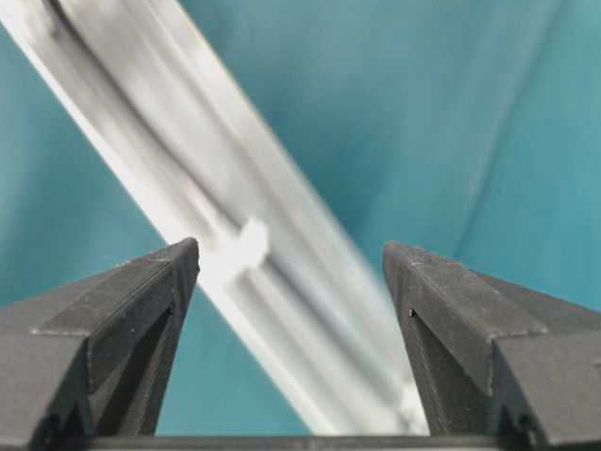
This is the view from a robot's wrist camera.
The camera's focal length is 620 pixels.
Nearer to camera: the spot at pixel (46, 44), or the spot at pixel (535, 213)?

spot at pixel (46, 44)

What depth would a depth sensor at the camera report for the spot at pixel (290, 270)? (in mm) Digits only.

264

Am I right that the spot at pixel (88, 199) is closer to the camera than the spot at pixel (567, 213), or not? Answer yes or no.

Yes

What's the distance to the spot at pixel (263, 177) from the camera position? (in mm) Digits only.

269

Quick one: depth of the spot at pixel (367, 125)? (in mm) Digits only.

296

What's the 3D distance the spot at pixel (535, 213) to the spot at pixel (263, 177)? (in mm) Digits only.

148

